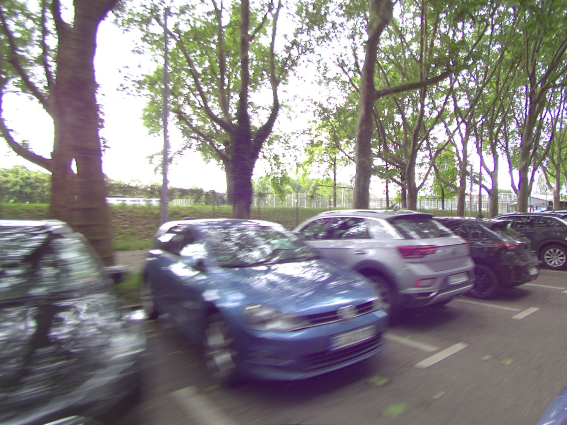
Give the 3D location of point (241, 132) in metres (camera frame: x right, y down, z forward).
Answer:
(-1.87, -3.48, 15.97)

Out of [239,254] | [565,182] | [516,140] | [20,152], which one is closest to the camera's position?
[239,254]

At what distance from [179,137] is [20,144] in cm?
2090

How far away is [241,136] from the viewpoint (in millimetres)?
15993

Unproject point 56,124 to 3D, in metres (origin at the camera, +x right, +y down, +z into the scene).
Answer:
(-17.32, -6.50, 27.44)

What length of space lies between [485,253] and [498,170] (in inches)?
1239

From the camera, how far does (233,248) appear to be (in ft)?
19.7

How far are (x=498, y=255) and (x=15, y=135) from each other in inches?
600

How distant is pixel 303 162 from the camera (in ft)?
125

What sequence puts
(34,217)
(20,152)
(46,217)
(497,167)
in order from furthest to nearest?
1. (497,167)
2. (20,152)
3. (46,217)
4. (34,217)

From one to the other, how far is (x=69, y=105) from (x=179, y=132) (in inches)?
1158

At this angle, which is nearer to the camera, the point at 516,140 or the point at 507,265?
the point at 507,265

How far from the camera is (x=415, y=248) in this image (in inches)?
172

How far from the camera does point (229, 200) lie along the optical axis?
17.1 m

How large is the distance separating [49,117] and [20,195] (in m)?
18.9

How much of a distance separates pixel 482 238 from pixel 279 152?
2826 cm

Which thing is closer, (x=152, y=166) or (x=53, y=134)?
(x=53, y=134)

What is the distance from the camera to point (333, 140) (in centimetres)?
2444

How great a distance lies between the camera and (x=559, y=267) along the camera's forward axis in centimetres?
919

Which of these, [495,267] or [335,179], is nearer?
[495,267]

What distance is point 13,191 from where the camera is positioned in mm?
12208

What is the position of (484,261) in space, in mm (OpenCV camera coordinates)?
(3619, 841, 6189)

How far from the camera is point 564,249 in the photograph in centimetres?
914
